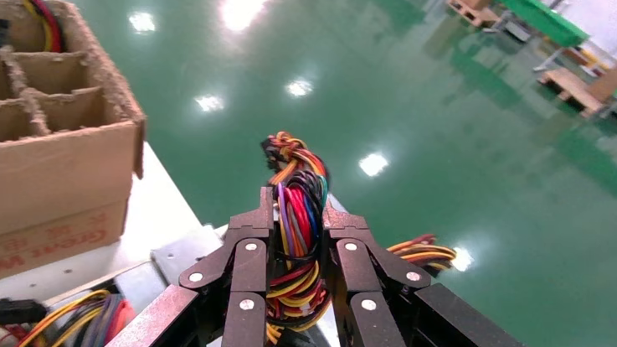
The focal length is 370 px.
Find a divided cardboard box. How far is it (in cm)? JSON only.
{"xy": [28, 120], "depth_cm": 42.7}
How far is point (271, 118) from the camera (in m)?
2.286
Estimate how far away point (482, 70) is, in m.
4.204
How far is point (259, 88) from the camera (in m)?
2.410
